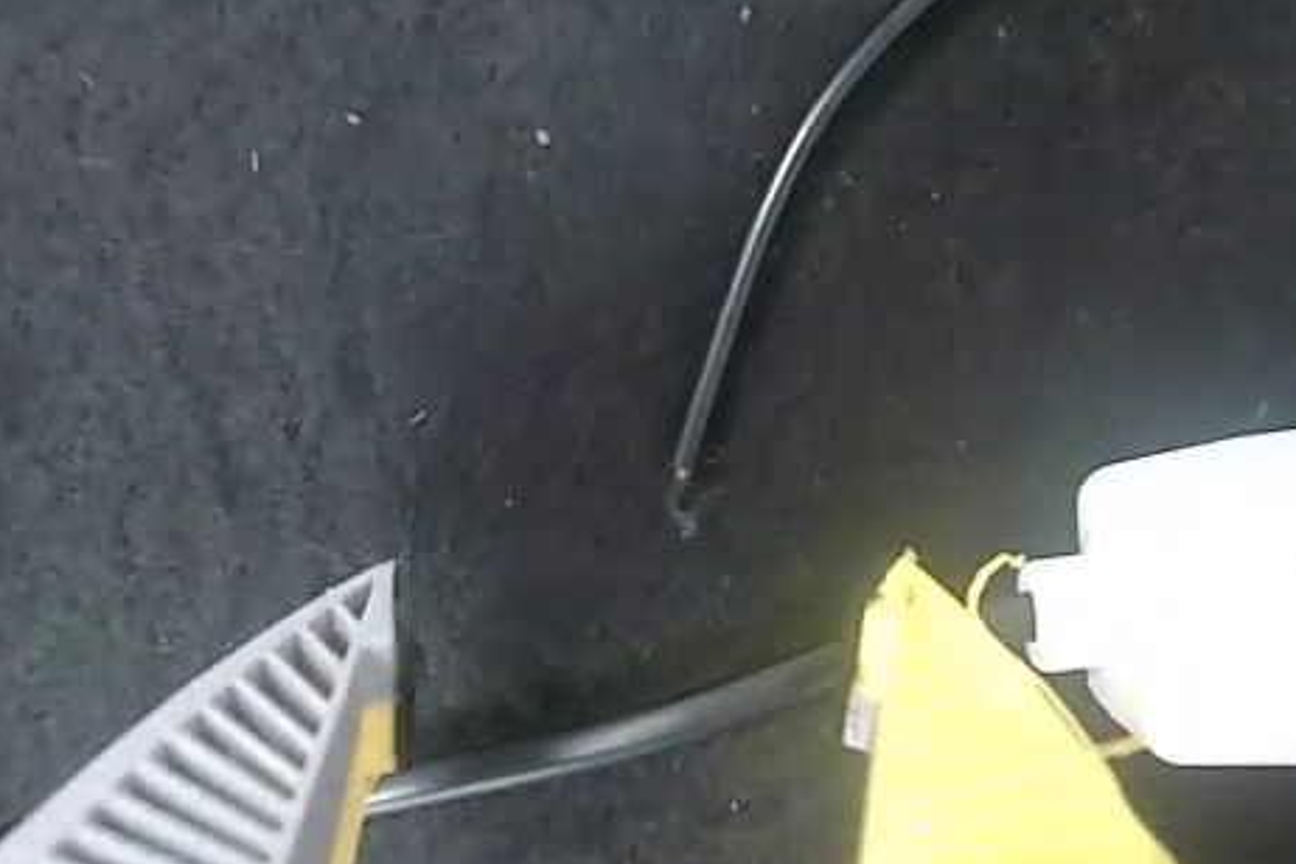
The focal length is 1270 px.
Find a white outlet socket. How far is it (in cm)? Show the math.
Position in the image: (1274, 607)
Opposite edges: (1237, 440), (1271, 763)
Span in the image = √((1271 - 1237)² + (763 - 440)²) = 325 px
Real span ≈ 3.2 cm
Distance from the camera = focal length · real span / span in the image = 1270 · 3.2 / 325 = 12.5 cm
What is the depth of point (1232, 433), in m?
0.138
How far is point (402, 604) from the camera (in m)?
0.140
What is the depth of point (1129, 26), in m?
0.133
